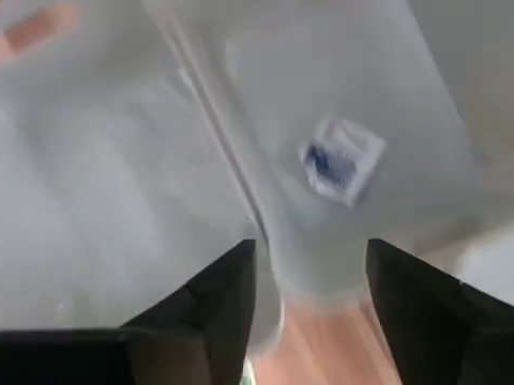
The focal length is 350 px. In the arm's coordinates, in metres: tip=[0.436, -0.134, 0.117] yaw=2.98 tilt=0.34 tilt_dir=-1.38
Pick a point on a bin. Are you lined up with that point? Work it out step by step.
Bin: at (438, 127)
Going straight down, the gripper lands at: (322, 215)
Gap right in the picture ~ 0.070 m
Gap up in the picture ~ 0.055 m
Picture right, in the arm's axes = (cos(yaw), sin(yaw)) = (cos(2.98), sin(2.98)) = (-0.987, 0.161)
Picture up, in the arm's axes = (-sin(yaw), cos(yaw)) = (-0.161, -0.987)
Move = gap right * picture right + gap up * picture up = 0.070 * (-0.987, 0.161) + 0.055 * (-0.161, -0.987) = (-0.078, -0.043) m
Target = tip + move = (0.436, -0.134) + (-0.078, -0.043) = (0.358, -0.177) m
Length of the move = sqrt((-0.078)**2 + (-0.043)**2) = 0.089 m
Lined up (within 0.02 m)? 0.089 >= 0.02, so no
